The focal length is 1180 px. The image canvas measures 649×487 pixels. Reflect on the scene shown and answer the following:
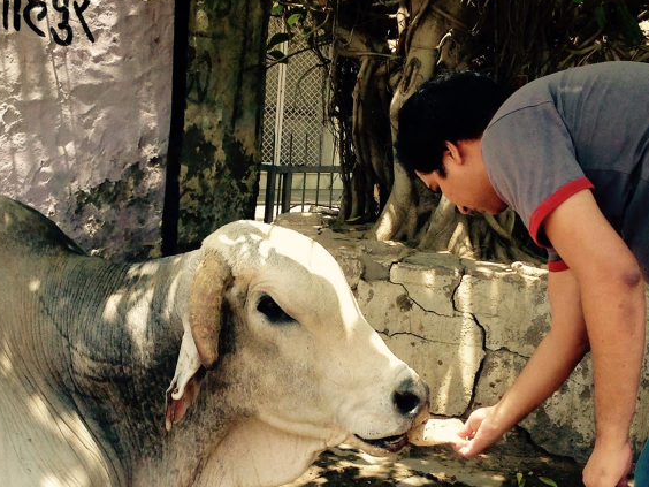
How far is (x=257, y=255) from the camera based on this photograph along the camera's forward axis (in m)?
2.97

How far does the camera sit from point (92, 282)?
3196 mm

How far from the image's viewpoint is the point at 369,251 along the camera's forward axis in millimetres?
5075

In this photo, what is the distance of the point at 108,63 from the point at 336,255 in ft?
4.12

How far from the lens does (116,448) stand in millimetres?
3159

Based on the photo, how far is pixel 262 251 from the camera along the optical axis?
9.78 ft

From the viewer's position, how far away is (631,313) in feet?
7.36

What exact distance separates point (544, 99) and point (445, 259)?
2559mm

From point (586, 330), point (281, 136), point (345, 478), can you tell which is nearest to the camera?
point (586, 330)

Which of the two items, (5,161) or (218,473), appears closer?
(218,473)

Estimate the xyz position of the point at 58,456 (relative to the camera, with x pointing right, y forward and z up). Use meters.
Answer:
(-0.68, 3.03, -0.55)

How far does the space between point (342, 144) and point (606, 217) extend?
11.0 ft

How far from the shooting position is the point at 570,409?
473 cm

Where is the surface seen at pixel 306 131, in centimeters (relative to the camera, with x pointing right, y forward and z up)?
(-15, 959, 91)

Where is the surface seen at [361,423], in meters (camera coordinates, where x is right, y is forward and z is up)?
(0.09, 2.91, -0.44)

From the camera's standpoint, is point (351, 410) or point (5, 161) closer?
point (351, 410)

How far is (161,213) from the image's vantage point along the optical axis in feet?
16.6

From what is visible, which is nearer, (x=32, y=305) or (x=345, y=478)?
(x=32, y=305)

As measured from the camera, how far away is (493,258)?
16.8 ft

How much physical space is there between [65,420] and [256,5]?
2.68 metres

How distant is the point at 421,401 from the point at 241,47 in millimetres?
2733

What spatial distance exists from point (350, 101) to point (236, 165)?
76 centimetres

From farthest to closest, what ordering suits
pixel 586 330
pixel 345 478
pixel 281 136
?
pixel 281 136, pixel 345 478, pixel 586 330
